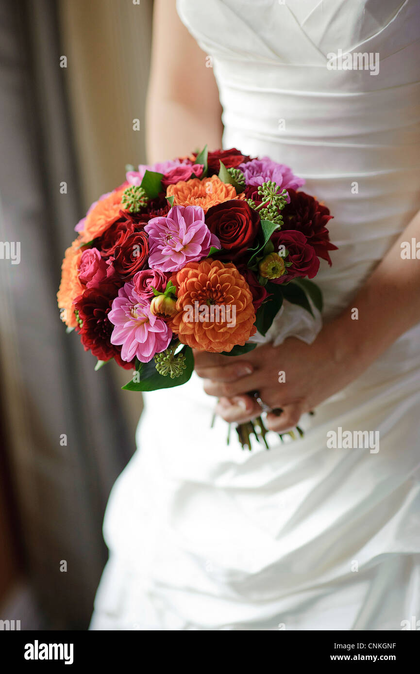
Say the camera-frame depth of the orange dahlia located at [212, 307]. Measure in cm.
56.0
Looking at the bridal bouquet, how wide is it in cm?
27.0
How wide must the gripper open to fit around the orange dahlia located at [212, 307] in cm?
8.3
